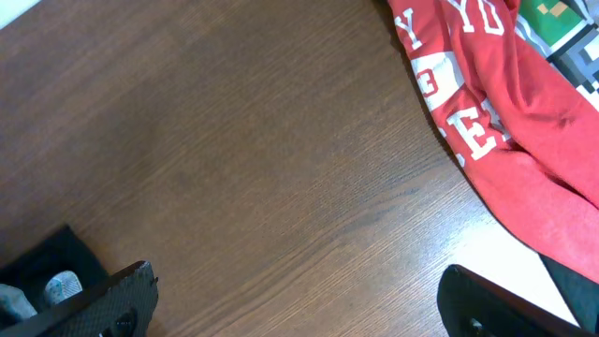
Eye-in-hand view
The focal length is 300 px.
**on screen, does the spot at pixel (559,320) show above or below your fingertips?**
below

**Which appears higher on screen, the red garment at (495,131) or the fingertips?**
the red garment at (495,131)

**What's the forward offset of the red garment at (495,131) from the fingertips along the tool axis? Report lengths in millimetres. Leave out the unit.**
219

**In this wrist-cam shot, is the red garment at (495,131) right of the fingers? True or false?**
true

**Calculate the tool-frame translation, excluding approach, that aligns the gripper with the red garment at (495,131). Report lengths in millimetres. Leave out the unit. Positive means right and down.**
197, 21

